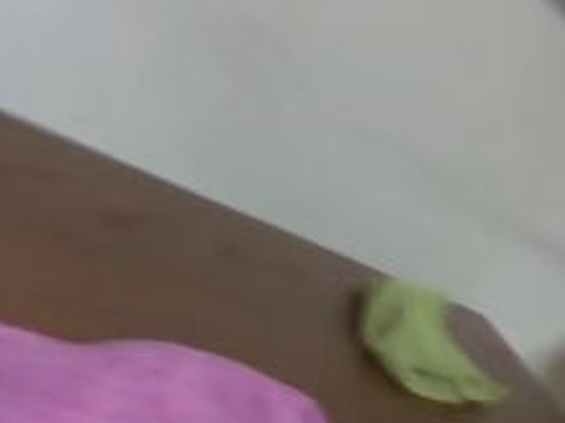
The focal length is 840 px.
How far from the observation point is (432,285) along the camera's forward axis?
1.09m

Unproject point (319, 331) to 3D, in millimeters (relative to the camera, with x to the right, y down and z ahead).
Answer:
(33, 106, 724)

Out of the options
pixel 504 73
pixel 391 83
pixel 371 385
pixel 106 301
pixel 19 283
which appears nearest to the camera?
pixel 19 283

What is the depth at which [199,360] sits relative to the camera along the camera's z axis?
518 millimetres

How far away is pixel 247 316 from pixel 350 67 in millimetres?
298

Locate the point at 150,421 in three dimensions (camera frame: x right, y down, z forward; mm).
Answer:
(-72, 115, 455)

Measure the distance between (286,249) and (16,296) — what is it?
390 millimetres

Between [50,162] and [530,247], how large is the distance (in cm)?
73.9

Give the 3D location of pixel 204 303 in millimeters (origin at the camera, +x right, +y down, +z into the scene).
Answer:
(-57, 69, 621)

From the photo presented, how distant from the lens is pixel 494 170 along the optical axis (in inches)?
40.33

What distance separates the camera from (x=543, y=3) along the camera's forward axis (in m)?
0.91

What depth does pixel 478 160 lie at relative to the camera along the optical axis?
99.8 centimetres

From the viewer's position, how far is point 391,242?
3.301 ft

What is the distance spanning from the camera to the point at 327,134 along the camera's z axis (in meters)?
0.86

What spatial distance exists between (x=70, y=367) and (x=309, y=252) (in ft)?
1.50

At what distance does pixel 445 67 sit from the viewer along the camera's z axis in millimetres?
888

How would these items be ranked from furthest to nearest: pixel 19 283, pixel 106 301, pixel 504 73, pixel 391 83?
pixel 504 73, pixel 391 83, pixel 106 301, pixel 19 283

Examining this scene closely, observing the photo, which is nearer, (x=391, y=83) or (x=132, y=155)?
(x=132, y=155)

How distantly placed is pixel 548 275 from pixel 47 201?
850 millimetres

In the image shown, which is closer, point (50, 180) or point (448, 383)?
point (50, 180)

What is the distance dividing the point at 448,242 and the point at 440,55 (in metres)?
0.28

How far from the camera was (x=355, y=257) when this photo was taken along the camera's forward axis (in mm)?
988

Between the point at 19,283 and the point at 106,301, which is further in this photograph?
the point at 106,301
